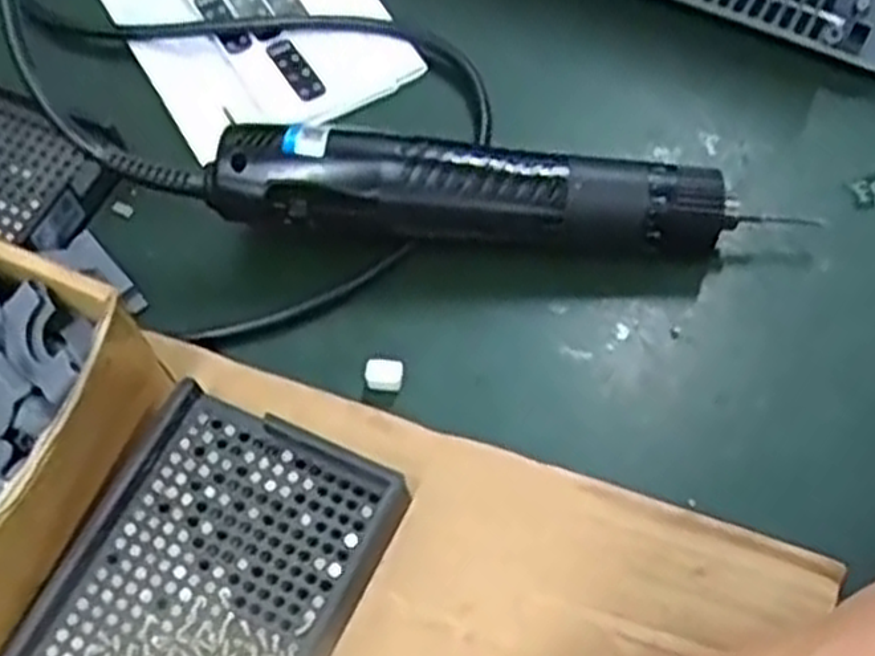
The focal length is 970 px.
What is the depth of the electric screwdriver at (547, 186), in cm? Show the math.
Opposite edges: (208, 166), (813, 225)
Physical size across the view ~ 23.9 cm
Size in pixels = sqrt((813 - 208)**2 + (225 - 166)**2) = 608 px
Distance from the camera = focal length * physical size / size in pixels = 970 * 23.9 / 608 = 38.1 cm
